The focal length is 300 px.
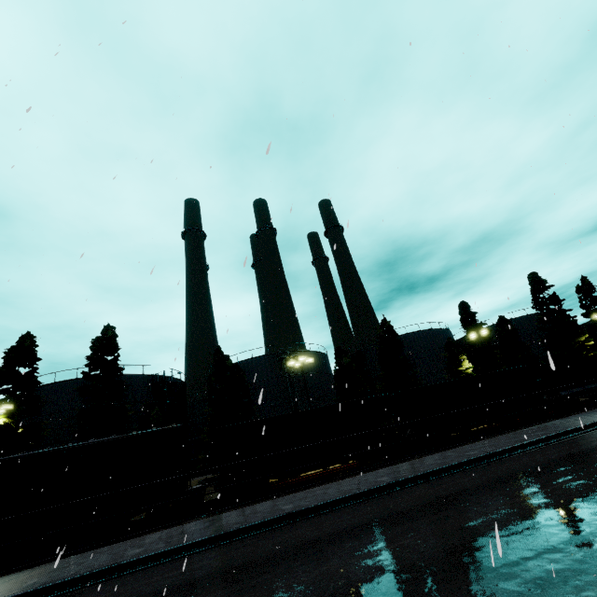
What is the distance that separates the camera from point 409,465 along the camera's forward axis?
1639cm

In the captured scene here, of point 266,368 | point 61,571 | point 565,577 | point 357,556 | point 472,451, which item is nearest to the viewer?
point 565,577

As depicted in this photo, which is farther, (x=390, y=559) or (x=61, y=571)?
(x=61, y=571)

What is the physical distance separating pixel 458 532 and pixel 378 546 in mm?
1814

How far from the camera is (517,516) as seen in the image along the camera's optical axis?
6.73 metres

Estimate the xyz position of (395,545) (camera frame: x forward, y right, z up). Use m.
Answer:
(6.73, 2.20, -5.56)

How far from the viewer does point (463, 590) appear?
14.6ft

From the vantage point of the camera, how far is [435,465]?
47.1 feet

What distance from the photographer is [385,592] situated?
489 centimetres

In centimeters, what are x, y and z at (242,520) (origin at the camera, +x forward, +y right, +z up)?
(1229, -228, -912)

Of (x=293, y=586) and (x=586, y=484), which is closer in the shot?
(x=293, y=586)

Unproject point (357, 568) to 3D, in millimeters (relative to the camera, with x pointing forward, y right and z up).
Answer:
(6016, 1194, -5442)

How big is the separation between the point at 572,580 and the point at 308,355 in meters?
36.4

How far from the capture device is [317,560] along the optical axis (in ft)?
22.8

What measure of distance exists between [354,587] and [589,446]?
12.7 metres

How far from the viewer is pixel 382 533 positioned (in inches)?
304

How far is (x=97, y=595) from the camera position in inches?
320

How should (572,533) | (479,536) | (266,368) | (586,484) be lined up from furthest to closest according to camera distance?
(266,368), (586,484), (479,536), (572,533)

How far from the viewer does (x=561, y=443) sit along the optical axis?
14.0m

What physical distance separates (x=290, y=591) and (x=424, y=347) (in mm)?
41664

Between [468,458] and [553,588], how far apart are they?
11582 millimetres

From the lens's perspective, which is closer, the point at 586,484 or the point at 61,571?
the point at 586,484

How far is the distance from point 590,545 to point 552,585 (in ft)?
4.87
